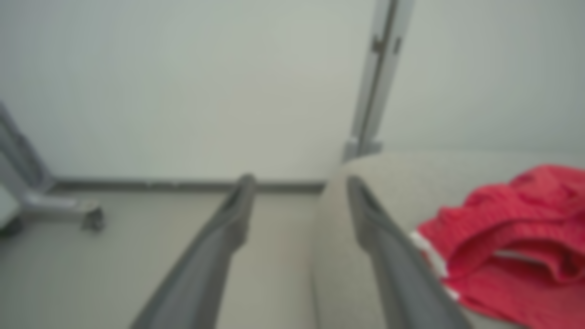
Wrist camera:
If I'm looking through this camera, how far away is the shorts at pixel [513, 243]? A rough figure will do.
0.18 m.
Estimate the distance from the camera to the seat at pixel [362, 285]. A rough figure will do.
0.25 m.
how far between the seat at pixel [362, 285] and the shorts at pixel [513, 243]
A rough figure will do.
0.14 m.
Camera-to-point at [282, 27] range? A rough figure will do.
0.51 m.
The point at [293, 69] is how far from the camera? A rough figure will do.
0.56 m.
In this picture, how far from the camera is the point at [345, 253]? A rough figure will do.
0.29 m.
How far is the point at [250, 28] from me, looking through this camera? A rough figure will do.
0.51 m.
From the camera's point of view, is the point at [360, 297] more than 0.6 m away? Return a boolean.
False
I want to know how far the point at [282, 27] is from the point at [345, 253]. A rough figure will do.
0.48 m.
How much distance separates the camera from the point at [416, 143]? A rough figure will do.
0.69 m.
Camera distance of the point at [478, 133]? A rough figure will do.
0.67 m.
